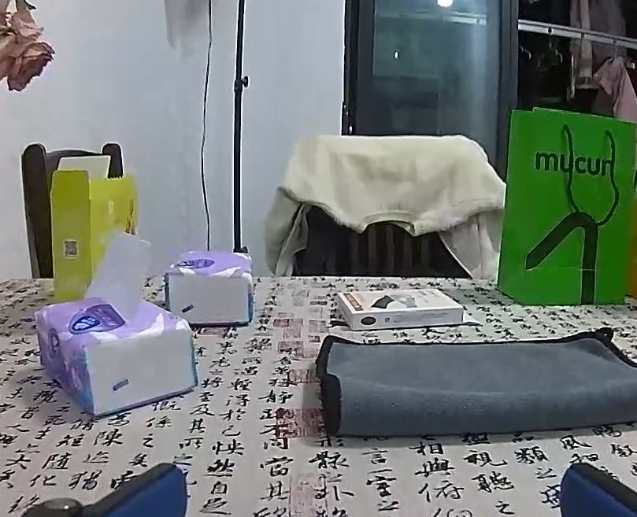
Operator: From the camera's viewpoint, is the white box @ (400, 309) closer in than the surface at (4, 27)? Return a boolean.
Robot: false
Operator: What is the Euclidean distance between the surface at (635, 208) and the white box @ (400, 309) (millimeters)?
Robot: The distance is about 414 mm.
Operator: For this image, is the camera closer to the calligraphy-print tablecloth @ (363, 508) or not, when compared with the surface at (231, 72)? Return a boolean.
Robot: true
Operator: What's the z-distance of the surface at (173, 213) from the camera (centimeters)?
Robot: 181 cm from the camera.
